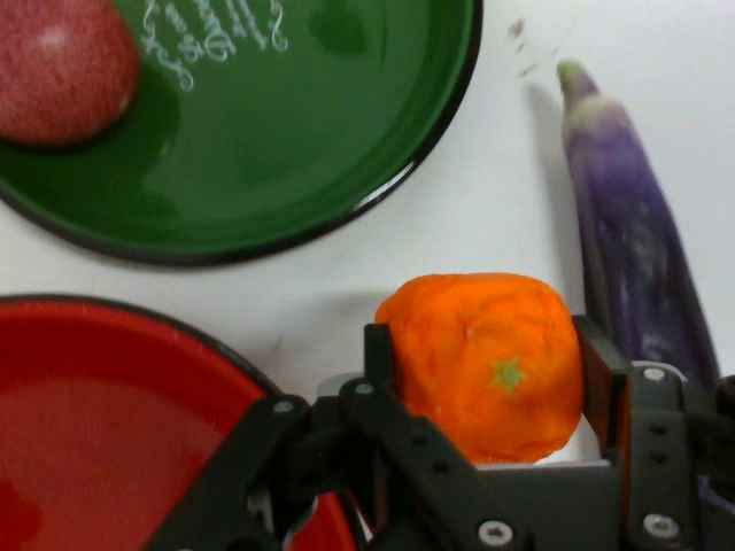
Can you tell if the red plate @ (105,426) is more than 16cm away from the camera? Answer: Yep
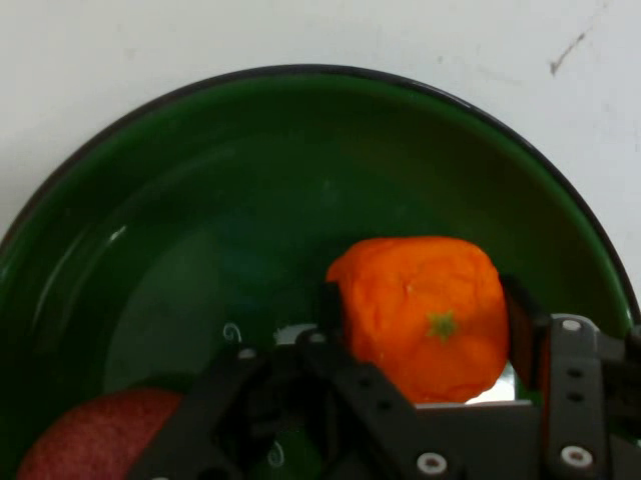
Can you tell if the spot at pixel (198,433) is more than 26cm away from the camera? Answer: Nope
